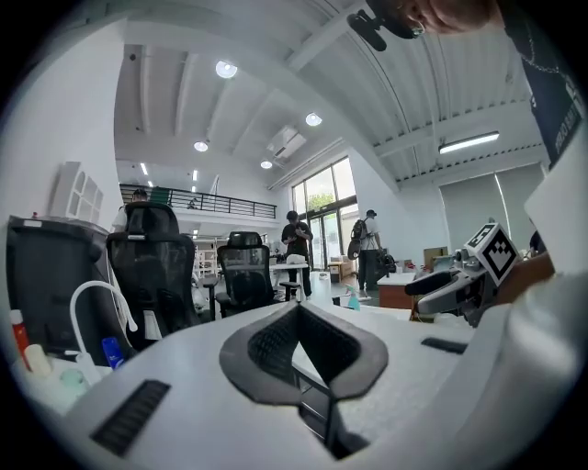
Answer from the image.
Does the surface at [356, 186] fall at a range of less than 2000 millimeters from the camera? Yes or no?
No.
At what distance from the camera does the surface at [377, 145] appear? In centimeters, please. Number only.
199.1
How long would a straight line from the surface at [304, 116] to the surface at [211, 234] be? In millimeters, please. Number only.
6581
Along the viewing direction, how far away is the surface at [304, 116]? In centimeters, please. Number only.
408.2
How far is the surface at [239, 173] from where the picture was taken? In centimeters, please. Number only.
645.6
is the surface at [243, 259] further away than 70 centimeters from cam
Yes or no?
Yes.
